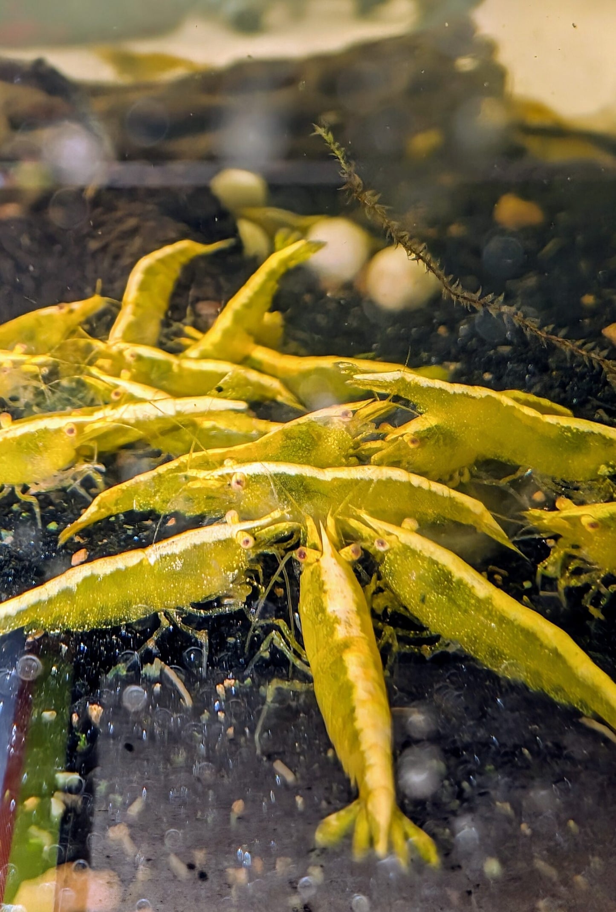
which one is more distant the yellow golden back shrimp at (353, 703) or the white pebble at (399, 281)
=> The white pebble is farther.
